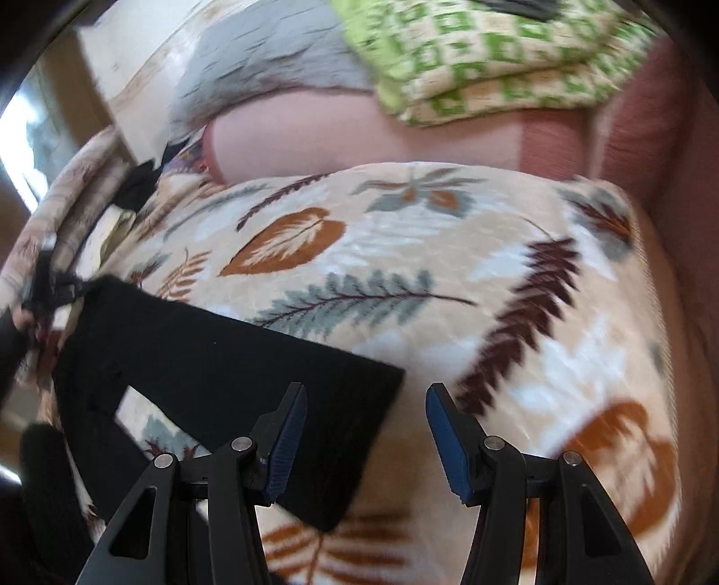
In the comparison between the spot at pixel 505,251 and the spot at pixel 543,377, the closer to the camera is the spot at pixel 543,377.
From the spot at pixel 402,258 to the spot at pixel 291,132 it is 37.2 cm.
Along the camera's viewing axis, the pants at 215,360 is 22.9 cm out.
From the lens, the spot at pixel 402,258 is about 25.8 cm away.
Between the spot at pixel 291,132 and the blanket at 516,279, the one closer to the camera is the blanket at 516,279.
